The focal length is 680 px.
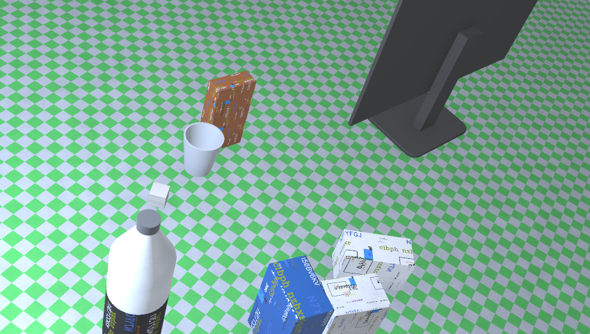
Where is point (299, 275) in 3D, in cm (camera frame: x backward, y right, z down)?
(-103.6, 0.7, 16.4)

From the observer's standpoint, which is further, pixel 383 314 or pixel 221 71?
pixel 221 71

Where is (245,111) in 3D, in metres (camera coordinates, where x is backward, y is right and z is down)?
(-1.378, -0.099, -0.111)

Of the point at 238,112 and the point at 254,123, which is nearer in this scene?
the point at 238,112

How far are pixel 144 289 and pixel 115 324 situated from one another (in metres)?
0.112

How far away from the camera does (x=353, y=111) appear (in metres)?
1.373

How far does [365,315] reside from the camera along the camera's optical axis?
104.5cm

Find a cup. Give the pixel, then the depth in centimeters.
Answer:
(203, 140), 135.5 centimeters

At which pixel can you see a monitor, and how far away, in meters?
[433,65], 1.466 meters

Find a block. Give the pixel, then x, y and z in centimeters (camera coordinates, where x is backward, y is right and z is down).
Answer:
[158, 195], at (-125.2, -24.9, 5.2)

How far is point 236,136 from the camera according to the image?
1.420 metres

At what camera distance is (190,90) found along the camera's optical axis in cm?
151.9

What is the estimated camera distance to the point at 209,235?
4.123 feet

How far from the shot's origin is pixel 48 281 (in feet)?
3.647

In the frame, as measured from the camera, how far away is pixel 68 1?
1.631 metres

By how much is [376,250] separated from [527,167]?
0.592m

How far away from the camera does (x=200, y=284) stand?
46.43 inches

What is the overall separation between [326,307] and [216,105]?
1.580 ft

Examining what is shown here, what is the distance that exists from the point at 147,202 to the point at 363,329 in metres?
0.469

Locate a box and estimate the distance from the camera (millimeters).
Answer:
(356, 304), 1036 millimeters

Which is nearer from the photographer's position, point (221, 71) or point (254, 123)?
point (254, 123)
